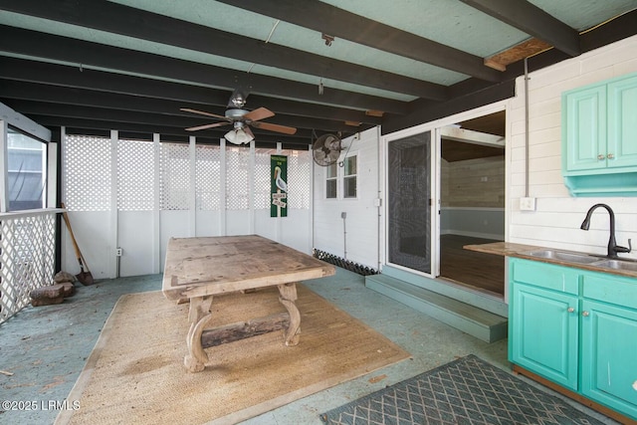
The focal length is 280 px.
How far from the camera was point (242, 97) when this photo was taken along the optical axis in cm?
301

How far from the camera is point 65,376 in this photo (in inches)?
84.4

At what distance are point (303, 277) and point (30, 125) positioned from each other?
468 centimetres

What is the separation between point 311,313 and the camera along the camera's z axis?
11.0ft

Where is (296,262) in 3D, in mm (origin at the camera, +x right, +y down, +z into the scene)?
(-201, 447, 2527)

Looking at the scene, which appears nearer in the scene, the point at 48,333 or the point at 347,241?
the point at 48,333

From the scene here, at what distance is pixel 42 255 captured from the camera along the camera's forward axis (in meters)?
4.13

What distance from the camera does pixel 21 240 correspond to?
358cm

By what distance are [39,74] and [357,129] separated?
4.20 metres

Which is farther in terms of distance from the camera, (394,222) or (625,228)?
(394,222)

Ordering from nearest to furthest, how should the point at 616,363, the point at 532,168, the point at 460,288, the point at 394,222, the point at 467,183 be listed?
the point at 616,363
the point at 532,168
the point at 460,288
the point at 394,222
the point at 467,183

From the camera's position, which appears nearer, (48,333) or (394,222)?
(48,333)

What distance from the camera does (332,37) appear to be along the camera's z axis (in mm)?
2273

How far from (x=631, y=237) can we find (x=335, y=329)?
248cm

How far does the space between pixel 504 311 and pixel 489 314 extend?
0.14 metres

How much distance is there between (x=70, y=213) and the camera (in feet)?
15.5

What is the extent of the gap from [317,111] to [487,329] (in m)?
3.35

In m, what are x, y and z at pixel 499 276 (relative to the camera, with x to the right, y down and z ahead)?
(2.63, 0.93, 4.10)

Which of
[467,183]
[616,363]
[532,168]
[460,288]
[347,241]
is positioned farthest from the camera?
[467,183]

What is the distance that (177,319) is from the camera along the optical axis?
317 centimetres

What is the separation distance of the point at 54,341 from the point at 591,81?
5.23 m

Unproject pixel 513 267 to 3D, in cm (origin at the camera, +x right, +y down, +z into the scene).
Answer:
(149, 42, 215)

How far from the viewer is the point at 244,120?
3.23m
